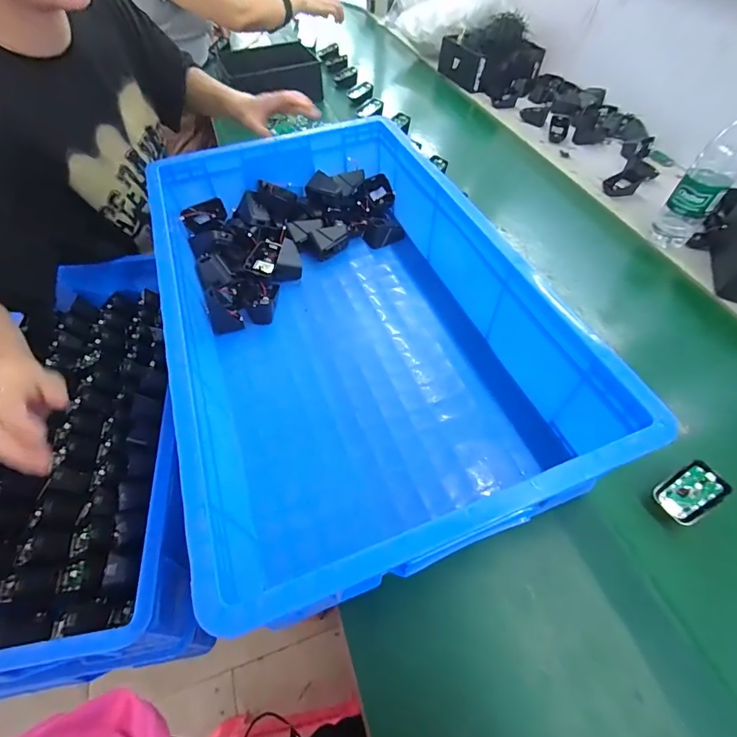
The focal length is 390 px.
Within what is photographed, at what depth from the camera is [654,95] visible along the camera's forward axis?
3.347ft

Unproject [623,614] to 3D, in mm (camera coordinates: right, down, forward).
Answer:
(241, 231, 371)

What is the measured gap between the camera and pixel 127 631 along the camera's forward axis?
1.267 ft

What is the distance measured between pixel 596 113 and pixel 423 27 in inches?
24.30

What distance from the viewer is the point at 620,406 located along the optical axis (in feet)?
1.16

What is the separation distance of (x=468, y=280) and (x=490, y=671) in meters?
0.45

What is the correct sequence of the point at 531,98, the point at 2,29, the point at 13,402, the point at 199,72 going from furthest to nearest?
the point at 531,98 > the point at 199,72 > the point at 2,29 > the point at 13,402

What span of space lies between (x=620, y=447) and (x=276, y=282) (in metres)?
0.50

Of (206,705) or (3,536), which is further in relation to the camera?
(206,705)

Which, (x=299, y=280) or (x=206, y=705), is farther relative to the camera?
(x=206, y=705)

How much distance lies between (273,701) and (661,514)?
0.93 meters

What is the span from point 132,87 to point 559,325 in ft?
2.62

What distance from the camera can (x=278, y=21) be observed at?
3.663 ft

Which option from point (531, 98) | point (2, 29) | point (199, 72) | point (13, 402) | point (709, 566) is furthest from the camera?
point (531, 98)

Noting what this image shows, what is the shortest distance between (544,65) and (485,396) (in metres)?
1.22

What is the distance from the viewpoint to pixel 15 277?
0.66 m

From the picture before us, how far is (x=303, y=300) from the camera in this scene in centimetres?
61.2

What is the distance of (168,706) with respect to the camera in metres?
0.85

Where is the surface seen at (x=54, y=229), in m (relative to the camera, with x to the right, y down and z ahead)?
(-0.535, -0.238, 0.671)

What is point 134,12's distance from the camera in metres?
0.66

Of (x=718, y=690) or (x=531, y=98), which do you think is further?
(x=531, y=98)

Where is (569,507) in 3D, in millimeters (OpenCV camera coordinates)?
(217, 150, 426)

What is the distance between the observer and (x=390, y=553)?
0.28 metres
